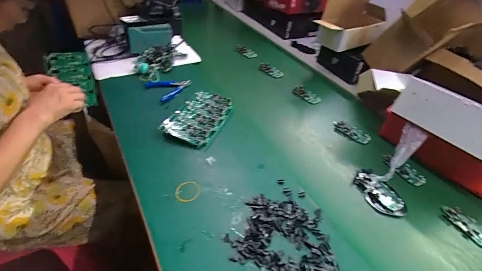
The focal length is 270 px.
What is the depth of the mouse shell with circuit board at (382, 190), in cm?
56.3
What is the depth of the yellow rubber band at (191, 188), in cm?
53.1
